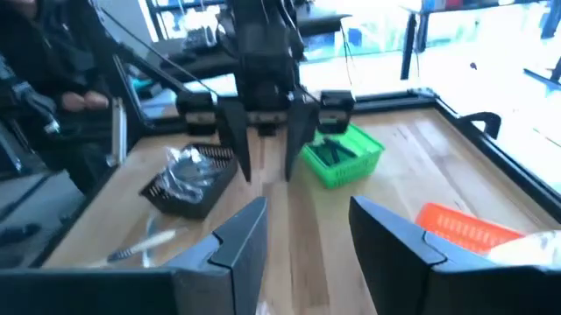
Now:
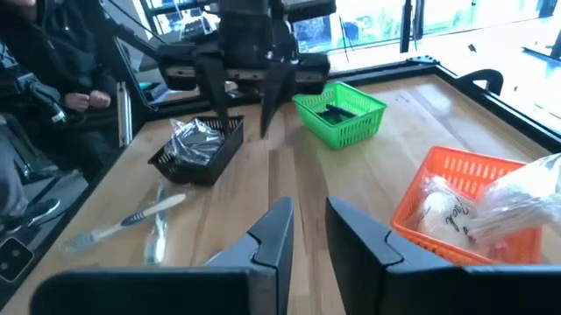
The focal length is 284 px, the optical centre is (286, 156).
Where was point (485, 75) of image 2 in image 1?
[483, 117]
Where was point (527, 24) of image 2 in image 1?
[527, 44]
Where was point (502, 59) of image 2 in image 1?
[502, 81]
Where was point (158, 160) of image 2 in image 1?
[149, 191]
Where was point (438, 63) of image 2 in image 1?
[438, 97]
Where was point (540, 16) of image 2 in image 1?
[541, 37]
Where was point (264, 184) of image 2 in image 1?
hidden
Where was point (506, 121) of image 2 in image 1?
[502, 169]
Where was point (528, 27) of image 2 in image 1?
[528, 48]
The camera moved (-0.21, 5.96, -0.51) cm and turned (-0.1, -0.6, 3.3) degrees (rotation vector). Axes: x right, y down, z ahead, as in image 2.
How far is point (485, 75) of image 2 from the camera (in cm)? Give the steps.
Same point in image 1: (483, 117)
Lens distortion: small
With the camera's turn undone = (483, 117) rotated by (0.1, 0.6, -3.3) degrees = (485, 105)
Disparity in y = 105 − 75 = 30 px
Pixels from centre = 105 − 156 = -51 px
Depth = (focal length × move down − pixels from centre × move ahead) ÷ disparity = (284 × 5.96 − (-51) × (-0.51)) ÷ 30 = (1692.64 − 26.01) ÷ 30 = 1666.63 ÷ 30 = 55.6 cm
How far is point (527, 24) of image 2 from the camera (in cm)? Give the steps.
Same point in image 1: (527, 44)
Lens distortion: small
With the camera's turn undone = (527, 44) rotated by (0.1, 0.6, -3.3) degrees = (525, 29)
Disparity in y = 29 − 24 = 5 px, too small to triangulate
Depth by eye ≈ 312.9 cm
